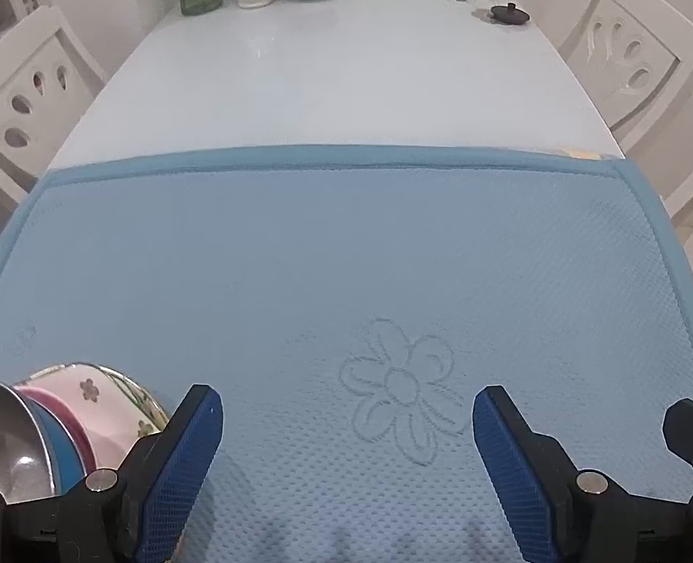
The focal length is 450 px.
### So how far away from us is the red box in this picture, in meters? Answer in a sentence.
I don't see the red box anywhere in the frame.

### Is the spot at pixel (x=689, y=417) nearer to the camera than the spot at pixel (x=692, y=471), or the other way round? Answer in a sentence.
The spot at pixel (x=689, y=417) is the nearer one.

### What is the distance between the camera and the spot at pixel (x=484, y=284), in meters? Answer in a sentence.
It's 0.352m away.

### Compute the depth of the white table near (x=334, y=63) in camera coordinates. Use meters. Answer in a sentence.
I'd estimate 0.590m.

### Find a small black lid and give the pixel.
(x=509, y=12)

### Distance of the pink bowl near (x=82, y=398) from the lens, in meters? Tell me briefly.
0.260m.

